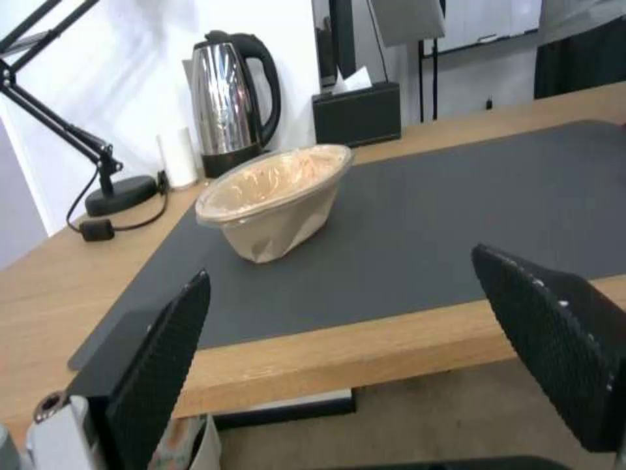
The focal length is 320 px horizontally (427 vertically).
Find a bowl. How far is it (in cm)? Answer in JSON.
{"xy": [278, 198], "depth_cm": 30.9}
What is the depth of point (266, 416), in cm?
128.9
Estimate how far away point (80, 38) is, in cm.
78.8
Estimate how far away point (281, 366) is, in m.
0.230
